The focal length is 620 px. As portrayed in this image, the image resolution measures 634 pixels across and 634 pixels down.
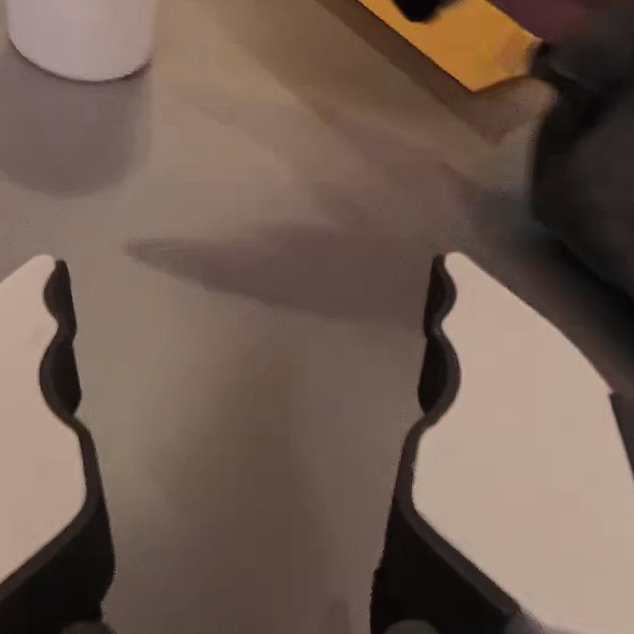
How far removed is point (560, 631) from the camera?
6.3 cm

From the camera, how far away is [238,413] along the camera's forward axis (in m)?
0.22

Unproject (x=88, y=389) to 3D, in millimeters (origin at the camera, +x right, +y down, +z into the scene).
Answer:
(-79, 25, 206)

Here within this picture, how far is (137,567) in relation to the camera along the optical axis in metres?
0.18

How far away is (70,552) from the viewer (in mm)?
66

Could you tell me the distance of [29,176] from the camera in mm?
250

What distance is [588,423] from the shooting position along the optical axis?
0.287ft

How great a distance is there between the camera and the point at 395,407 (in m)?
0.24

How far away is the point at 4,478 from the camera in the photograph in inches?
2.84

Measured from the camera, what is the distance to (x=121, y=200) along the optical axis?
25.9cm
